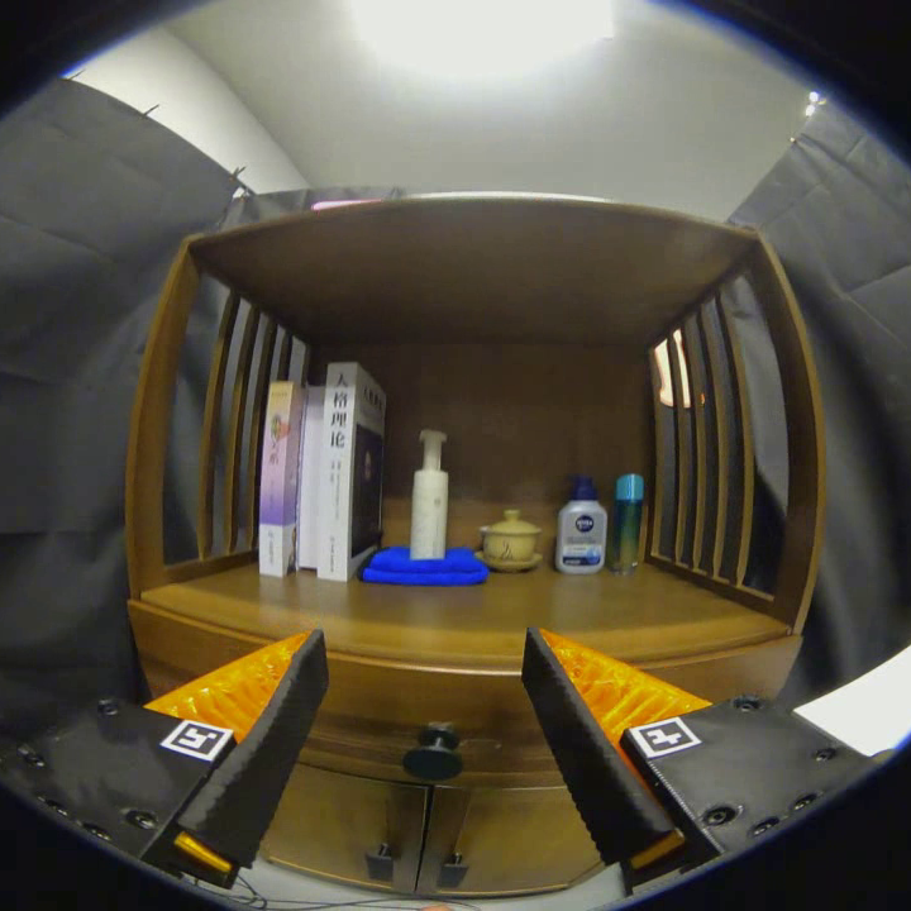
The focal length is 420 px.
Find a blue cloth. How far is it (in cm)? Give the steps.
Location: (390, 567)
Edges: (366, 566), (485, 566)
Size in the image = 485 - 366 = 119 px
Real size ~ 12.7 cm
Distance from the camera = focal length * real size / size in the image = 420 * 12.7 / 119 = 44.8 cm
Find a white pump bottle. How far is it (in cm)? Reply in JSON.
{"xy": [429, 495], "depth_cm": 49.6}
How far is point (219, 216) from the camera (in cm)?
104.1
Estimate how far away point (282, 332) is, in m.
0.54
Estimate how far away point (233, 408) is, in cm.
42.9
